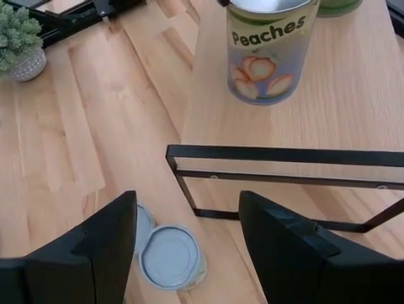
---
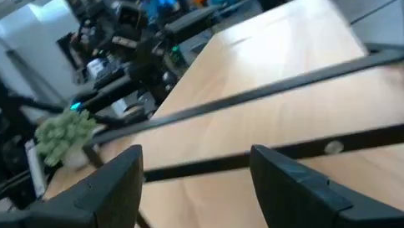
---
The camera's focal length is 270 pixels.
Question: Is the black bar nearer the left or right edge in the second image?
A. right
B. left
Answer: A

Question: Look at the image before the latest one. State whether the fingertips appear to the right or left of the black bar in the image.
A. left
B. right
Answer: A

